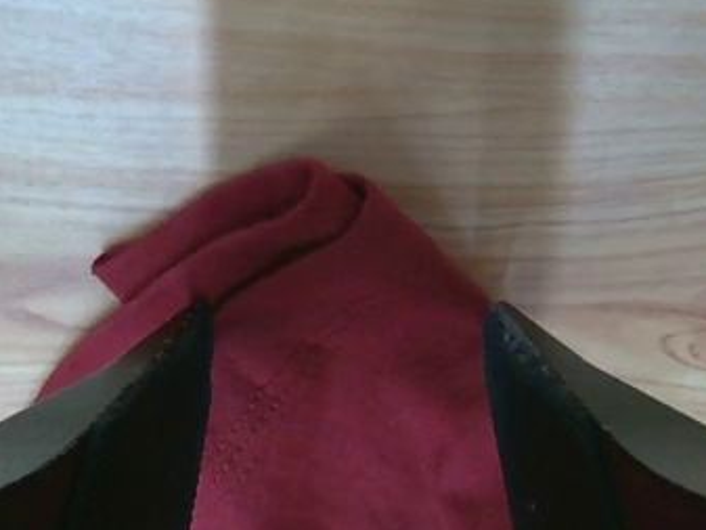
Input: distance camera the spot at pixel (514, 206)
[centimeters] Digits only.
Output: 14.1
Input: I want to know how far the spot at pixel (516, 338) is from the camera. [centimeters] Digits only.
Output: 12.9
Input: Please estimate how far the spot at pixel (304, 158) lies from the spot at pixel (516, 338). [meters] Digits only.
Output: 0.045
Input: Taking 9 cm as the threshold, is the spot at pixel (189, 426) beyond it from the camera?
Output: Yes
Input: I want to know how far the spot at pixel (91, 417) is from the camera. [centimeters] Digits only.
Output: 9.4
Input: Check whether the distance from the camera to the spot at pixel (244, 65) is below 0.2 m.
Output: Yes
